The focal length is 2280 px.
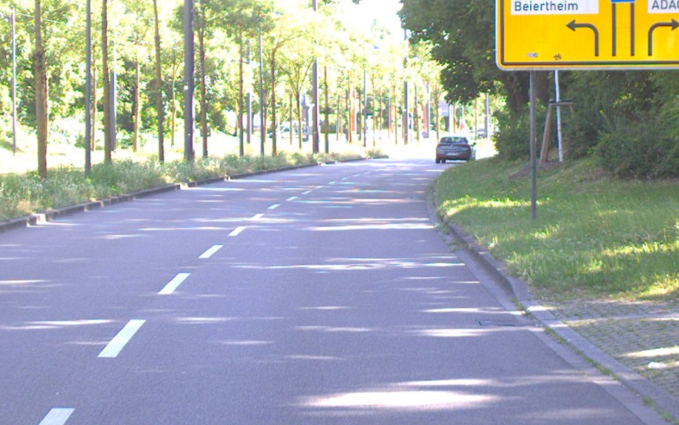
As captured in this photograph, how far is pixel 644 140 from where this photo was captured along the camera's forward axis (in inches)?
1652

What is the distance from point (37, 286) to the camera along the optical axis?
21.8 metres

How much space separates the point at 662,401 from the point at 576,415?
37.3 inches

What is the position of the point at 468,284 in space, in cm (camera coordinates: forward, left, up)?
(2312, -130, -72)

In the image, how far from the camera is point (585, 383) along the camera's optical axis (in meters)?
14.3

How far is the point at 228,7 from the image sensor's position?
3012 inches

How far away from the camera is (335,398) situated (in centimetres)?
1325

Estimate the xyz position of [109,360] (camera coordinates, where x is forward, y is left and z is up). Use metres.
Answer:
(15.22, 1.53, -0.98)

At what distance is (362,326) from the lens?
18.3 m

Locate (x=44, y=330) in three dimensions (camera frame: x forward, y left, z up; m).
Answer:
(17.33, 2.24, -0.89)

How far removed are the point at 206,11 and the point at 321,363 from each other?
197 ft

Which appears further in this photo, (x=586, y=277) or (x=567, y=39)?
(x=567, y=39)

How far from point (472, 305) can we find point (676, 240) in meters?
5.24

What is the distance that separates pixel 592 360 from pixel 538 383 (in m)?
1.80

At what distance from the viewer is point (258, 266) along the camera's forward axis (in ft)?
83.9

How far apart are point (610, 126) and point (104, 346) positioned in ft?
99.8

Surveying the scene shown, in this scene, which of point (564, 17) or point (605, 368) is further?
point (564, 17)

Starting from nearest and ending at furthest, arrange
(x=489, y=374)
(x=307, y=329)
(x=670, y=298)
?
(x=489, y=374), (x=307, y=329), (x=670, y=298)

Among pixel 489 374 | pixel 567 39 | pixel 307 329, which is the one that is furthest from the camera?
pixel 567 39

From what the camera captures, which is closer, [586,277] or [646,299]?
[646,299]

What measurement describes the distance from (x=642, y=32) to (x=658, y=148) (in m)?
10.4

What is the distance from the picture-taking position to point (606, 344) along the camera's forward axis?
16909 mm

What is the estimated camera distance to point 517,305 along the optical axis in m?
20.6
